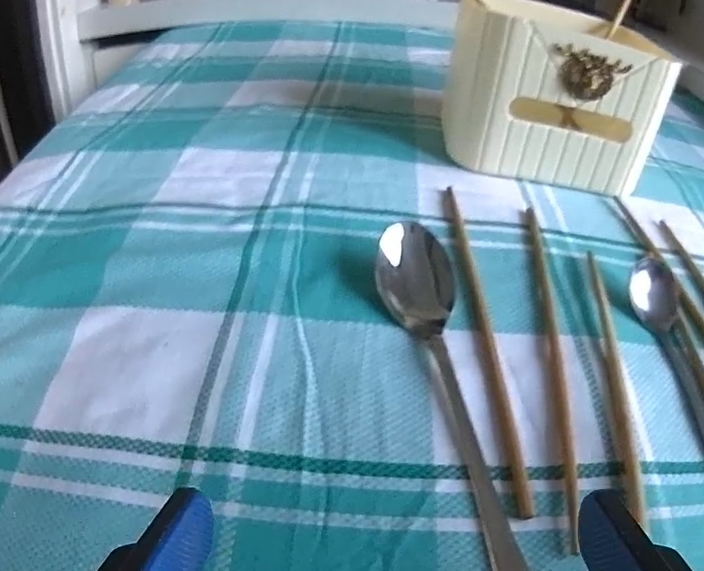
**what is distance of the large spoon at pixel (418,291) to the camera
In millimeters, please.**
244 mm

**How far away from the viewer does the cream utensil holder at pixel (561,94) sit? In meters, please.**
0.318 m

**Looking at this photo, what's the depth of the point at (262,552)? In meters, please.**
0.157 m

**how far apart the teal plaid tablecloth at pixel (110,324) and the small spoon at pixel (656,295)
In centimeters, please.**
29.7 cm

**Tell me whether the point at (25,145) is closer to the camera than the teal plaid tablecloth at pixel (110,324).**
no

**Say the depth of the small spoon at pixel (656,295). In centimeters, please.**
25.4 cm

